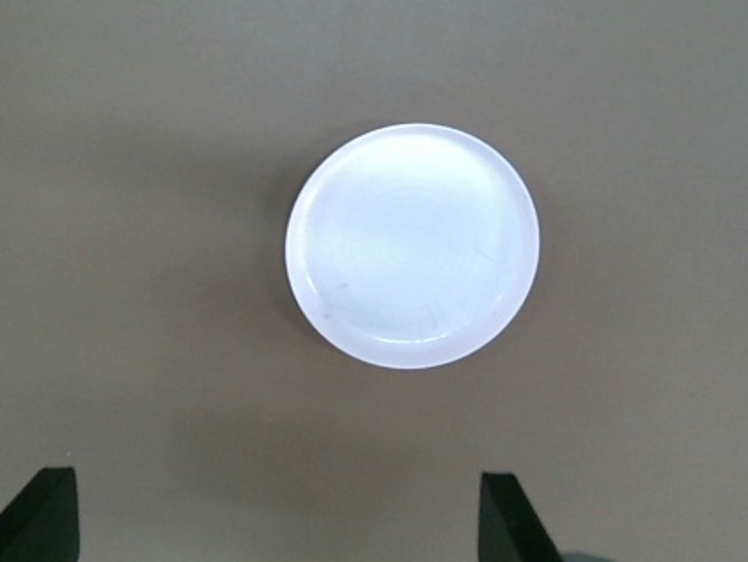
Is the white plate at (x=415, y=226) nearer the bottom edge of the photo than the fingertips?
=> No
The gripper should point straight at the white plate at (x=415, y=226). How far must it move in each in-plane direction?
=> Right: 7.7 centimetres, up: 2.9 centimetres
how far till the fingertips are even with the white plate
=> 34.8 centimetres
